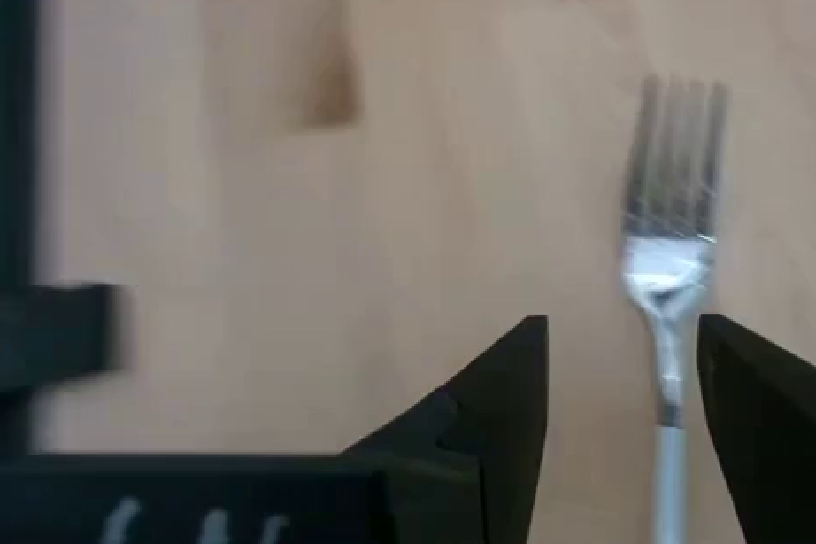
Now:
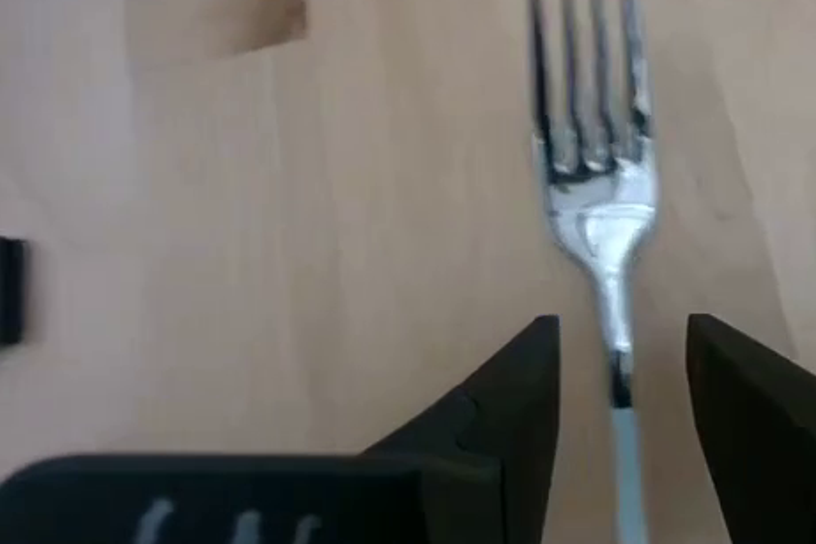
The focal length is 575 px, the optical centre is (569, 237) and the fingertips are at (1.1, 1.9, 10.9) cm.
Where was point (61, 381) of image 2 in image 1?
[155, 399]
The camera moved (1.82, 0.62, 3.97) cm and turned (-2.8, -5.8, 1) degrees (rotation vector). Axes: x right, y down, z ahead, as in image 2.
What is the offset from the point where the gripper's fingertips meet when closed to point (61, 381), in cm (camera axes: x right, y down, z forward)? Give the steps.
In image 1: (155, 399)
Lens distortion: small
Corrected for the turn = (155, 399) rotated by (2.8, 5.8, -1) degrees = (244, 366)
Parallax in x = 244 - 61 = 183 px
Pixels from centre = 244 - 569 = -325 px
Depth = (focal length × move right - pixels from centre × move ahead) / parallax = (575 × 1.82 - (-325) × 3.97) / 183 = (1046.5 - (-1290.25)) / 183 = 2336.75 / 183 = 12.8 cm
Right of the camera ≈ -11.5 cm
Down from the camera ≈ 3.3 cm
From the fingertips = (right, down, depth) - fingertips = (-11.5, 3.3, 12.8) - (1.1, 1.9, 10.9) = (-12.6, 1.4, 1.9) cm
Is that point where the fingertips would close? no
